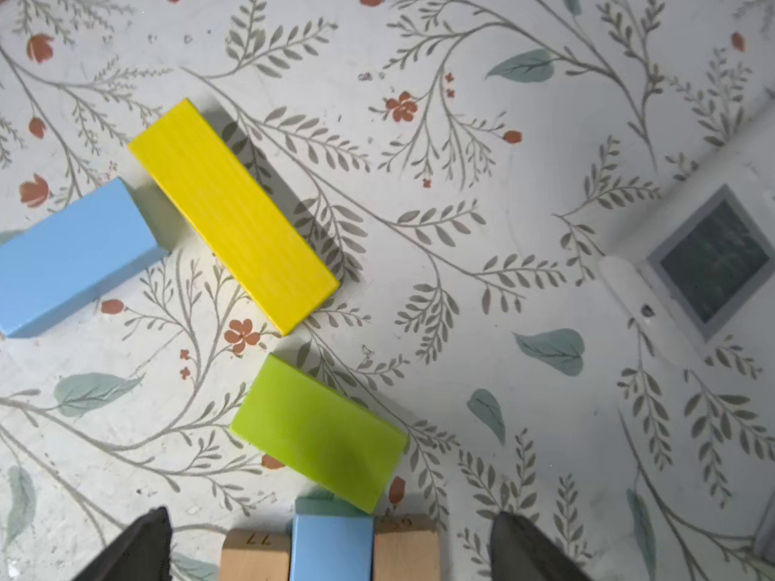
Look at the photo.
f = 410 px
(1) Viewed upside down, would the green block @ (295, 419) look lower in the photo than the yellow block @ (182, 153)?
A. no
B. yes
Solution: A
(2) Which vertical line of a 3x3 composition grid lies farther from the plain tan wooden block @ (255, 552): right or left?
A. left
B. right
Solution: B
